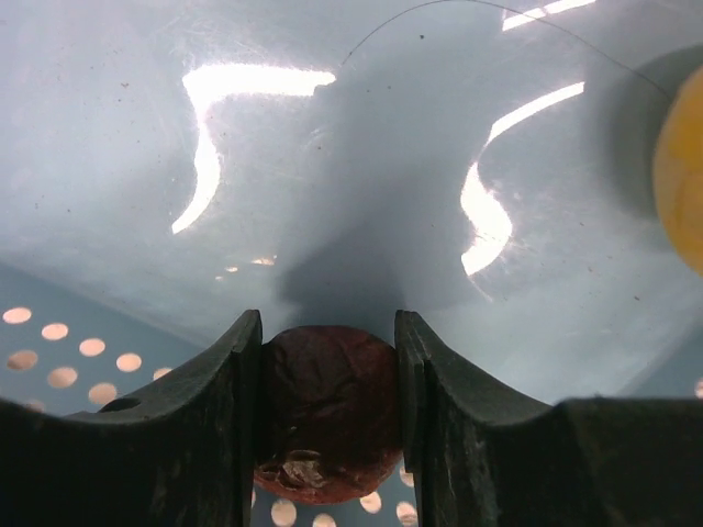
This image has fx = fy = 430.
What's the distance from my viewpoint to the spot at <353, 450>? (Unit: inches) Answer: I'd say 4.6 inches.
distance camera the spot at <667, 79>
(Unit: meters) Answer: It's about 0.112 meters away.
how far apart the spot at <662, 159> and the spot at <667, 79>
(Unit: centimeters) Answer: I get 2.1 centimeters.
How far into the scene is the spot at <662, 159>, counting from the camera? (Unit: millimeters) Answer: I'd say 115 millimeters.
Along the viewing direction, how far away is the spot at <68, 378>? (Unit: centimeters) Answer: It's 14.9 centimeters away.
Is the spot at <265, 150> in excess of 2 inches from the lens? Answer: yes
